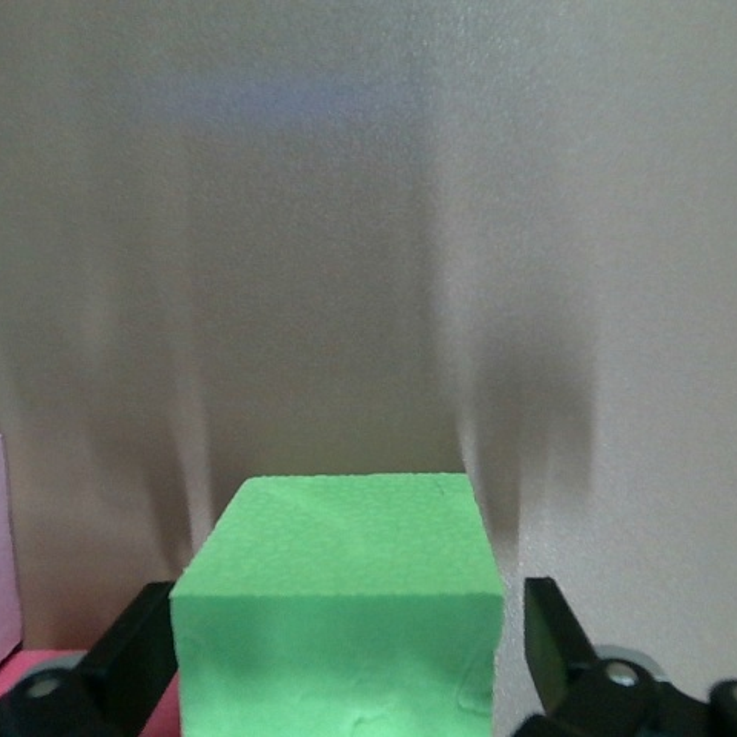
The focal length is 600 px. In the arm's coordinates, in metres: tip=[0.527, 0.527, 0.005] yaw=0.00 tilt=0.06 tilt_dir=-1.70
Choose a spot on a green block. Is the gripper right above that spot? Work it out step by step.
Green block: at (337, 613)
Where the gripper would land: (352, 587)
Offset right in the picture ≈ 0.001 m
Offset up in the picture ≈ 0.026 m, after correcting for the viewing angle (in raw pixels, the point is below the landing spot)
Picture right, in the arm's axes = (cos(yaw), sin(yaw)) = (cos(0.00), sin(0.00)) = (1.000, 0.000)
Picture up, in the arm's axes = (-sin(yaw), cos(yaw)) = (0.000, 1.000)
Move = offset right * picture right + offset up * picture up = 0.001 * (1.000, 0.000) + 0.026 * (0.000, 1.000) = (0.001, 0.026) m
Target = tip + move = (0.527, 0.527) + (0.001, 0.026) = (0.528, 0.553) m
Distance to move = sqrt(0.001^2 + 0.026^2) = 0.026 m
Lined up (within 0.02 m)? 0.026 >= 0.02, so no
